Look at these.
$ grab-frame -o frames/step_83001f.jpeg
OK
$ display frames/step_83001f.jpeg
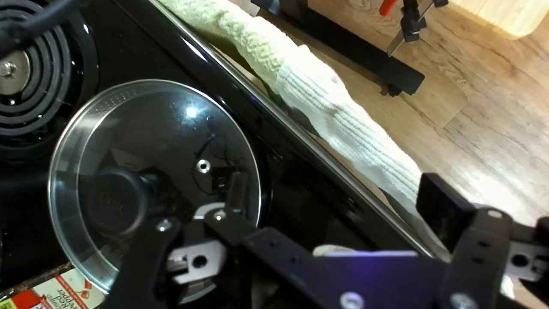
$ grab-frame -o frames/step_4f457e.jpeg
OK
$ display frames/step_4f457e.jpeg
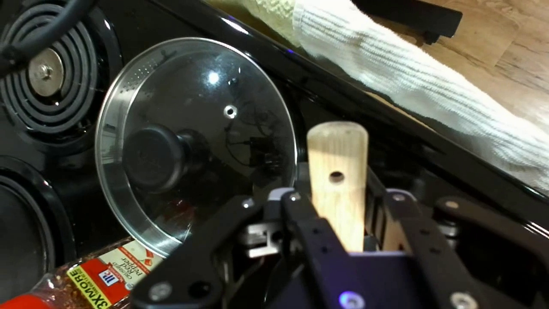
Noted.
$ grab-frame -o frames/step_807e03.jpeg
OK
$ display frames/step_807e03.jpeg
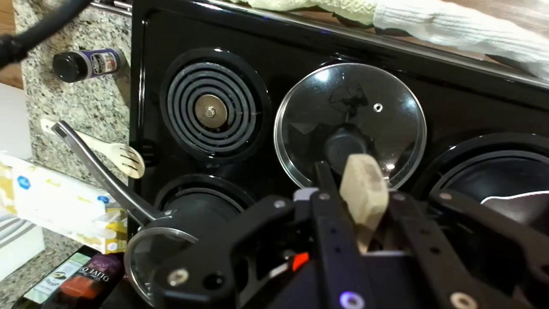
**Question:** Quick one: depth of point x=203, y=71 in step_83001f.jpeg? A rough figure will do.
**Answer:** Close to 31 centimeters.

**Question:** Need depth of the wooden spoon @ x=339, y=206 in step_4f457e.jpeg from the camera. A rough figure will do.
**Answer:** It's 15 centimeters away.

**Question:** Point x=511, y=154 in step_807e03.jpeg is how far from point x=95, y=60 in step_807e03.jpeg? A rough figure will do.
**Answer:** It's about 62 centimeters.

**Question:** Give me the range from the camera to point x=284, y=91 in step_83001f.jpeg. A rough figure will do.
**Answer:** 37 centimeters.

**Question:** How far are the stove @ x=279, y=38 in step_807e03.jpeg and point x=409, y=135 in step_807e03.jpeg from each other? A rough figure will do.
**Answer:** I'd say 22 centimeters.

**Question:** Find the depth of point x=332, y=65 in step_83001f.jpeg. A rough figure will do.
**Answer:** About 121 centimeters.

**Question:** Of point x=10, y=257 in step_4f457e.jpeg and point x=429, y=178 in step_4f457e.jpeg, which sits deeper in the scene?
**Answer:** It's point x=10, y=257 in step_4f457e.jpeg.

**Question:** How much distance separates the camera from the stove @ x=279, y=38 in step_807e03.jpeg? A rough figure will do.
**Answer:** The camera is 43 centimeters from the stove @ x=279, y=38 in step_807e03.jpeg.

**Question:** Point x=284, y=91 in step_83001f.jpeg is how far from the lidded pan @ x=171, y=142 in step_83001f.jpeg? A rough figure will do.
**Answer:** They're about 15 centimeters apart.

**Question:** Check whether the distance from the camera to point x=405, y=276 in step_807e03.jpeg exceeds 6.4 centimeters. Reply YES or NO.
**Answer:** YES

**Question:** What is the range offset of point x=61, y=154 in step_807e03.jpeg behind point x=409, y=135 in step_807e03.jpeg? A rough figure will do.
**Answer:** Point x=61, y=154 in step_807e03.jpeg is 26 centimeters farther back.

